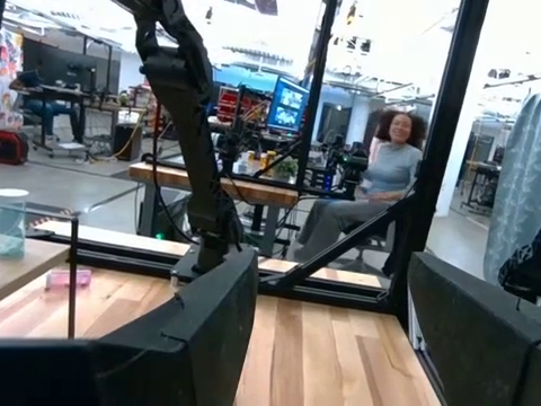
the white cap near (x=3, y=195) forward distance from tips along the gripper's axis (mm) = 214
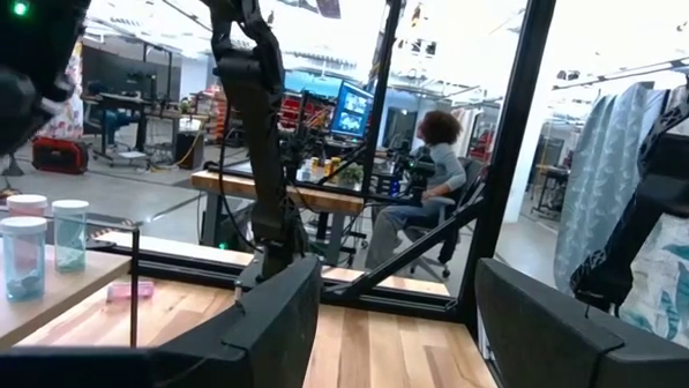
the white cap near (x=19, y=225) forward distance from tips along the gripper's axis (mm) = 160
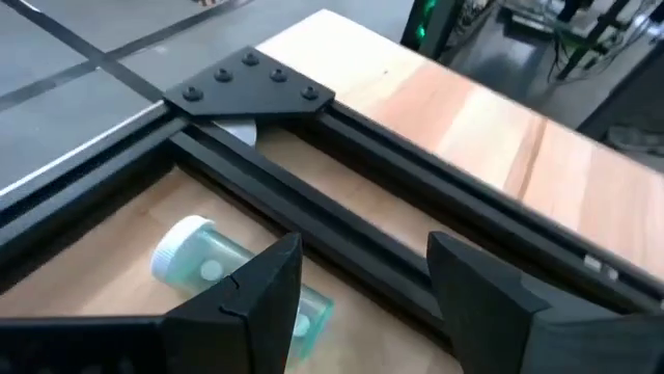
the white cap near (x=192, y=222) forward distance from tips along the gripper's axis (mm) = 13
